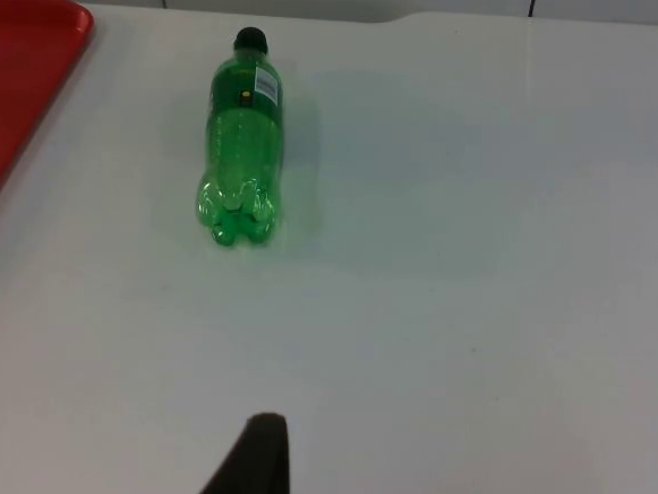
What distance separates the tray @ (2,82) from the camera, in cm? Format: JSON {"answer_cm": 66.4}
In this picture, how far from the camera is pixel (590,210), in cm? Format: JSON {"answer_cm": 53.9}
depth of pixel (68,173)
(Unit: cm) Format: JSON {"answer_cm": 58.0}
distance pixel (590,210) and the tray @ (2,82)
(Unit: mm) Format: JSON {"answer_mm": 542}
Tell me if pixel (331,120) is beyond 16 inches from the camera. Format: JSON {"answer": true}
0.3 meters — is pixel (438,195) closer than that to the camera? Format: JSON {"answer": false}
